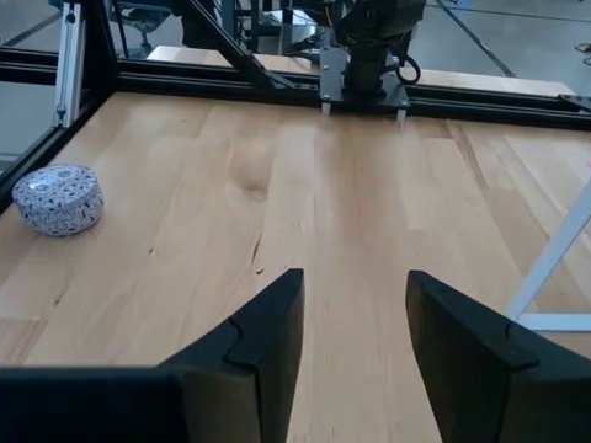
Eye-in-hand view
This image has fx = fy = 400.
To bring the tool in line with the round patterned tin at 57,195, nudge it left.
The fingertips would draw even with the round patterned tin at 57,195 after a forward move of 21 centimetres.
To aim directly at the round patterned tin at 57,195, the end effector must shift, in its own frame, down.
